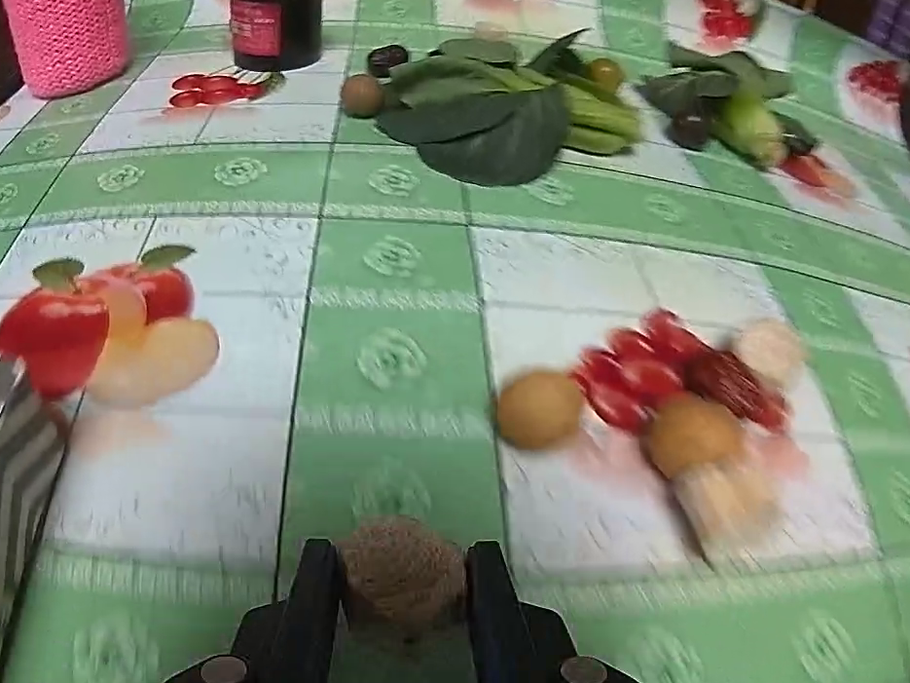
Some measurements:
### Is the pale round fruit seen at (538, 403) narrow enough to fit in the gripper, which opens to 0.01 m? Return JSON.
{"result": false}

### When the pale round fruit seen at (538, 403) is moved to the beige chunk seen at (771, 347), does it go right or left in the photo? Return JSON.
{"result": "right"}

